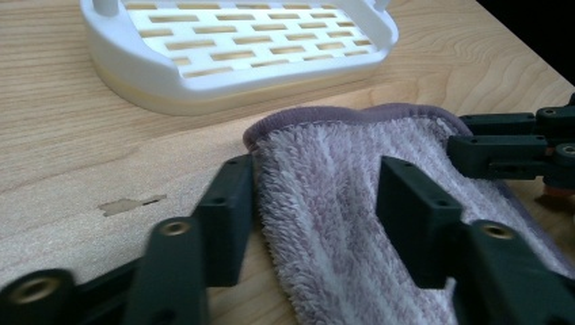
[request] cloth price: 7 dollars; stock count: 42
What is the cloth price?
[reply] The cloth price is 7 dollars.
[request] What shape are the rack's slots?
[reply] Narrow, elongated rectangles
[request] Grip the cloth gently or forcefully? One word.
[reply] Gently
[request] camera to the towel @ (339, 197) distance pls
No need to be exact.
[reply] 10 centimeters
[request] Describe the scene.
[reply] A fuzzy greyish-purple cloth lies on a light wooden surface, with black gripper fingers close to the camera and another black gripper at the right. Behind the cloth is a white slotted plastic rack.
